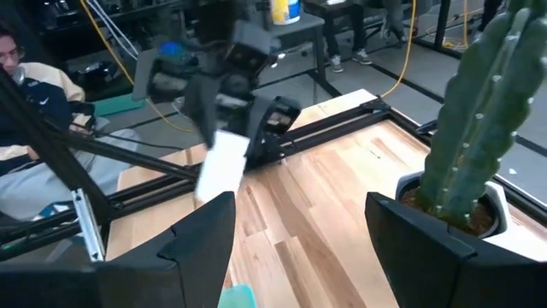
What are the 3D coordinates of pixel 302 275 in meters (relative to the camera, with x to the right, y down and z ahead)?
(0.040, 0.196, 0.449)

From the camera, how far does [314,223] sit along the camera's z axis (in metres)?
0.522

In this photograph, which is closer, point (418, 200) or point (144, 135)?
point (418, 200)

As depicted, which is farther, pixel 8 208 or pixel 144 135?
pixel 144 135

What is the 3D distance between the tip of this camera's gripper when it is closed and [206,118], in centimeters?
20.0

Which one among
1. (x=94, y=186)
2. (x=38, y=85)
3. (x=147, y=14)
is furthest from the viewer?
(x=147, y=14)

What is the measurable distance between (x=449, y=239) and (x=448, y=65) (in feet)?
10.653

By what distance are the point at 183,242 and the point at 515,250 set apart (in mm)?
537

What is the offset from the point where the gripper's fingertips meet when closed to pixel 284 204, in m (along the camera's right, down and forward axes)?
(0.001, 0.084, 0.464)

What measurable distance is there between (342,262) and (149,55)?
1381 millimetres

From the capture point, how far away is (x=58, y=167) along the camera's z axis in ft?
1.679

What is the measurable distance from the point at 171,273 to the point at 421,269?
2.45 inches

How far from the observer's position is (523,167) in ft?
5.163

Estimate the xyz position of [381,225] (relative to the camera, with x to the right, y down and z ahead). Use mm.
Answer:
(35, 24, 92)

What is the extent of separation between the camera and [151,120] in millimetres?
2872

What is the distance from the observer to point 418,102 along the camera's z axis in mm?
2275

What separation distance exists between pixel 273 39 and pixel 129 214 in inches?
20.84

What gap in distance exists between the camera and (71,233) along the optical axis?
60.3 cm

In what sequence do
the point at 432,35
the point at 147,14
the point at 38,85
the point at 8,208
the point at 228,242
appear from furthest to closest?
the point at 432,35
the point at 147,14
the point at 38,85
the point at 8,208
the point at 228,242

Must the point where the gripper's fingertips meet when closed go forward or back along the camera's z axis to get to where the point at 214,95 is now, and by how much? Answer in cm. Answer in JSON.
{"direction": "forward", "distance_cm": 18.8}

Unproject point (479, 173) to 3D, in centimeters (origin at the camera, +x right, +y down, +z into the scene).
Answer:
(20.7, 1.9, 28.2)

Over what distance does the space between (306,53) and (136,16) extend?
196.0 centimetres

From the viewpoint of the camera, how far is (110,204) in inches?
24.30

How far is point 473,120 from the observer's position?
247 millimetres

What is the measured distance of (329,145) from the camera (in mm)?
698

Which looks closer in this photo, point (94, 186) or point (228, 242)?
point (228, 242)

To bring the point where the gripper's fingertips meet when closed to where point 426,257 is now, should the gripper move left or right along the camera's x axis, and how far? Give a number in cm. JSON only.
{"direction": "right", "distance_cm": 2.7}
